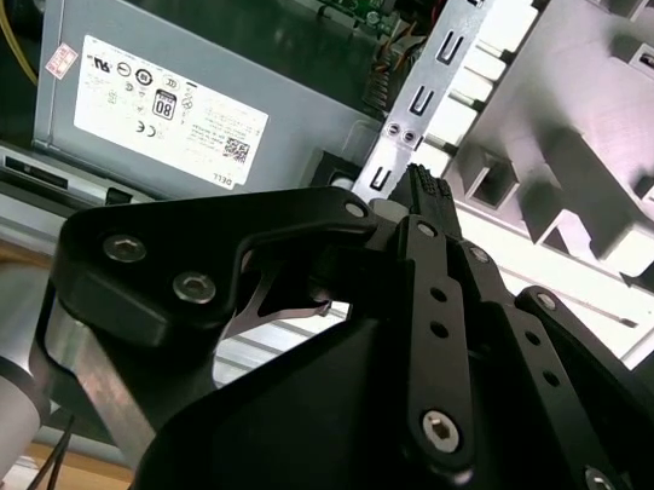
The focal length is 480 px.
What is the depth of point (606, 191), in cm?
28.0
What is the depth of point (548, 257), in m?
0.431
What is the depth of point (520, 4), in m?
0.320
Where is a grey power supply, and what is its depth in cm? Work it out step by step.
Location: (191, 82)
Endpoints: (41, 64), (363, 94)
Apparent size = sqrt((363 - 41)**2 + (94 - 64)**2) = 323 px
Physical size ~ 13.4 cm
Distance from the camera = focal length * physical size / apparent size = 480 * 13.4 / 323 = 19.9 cm
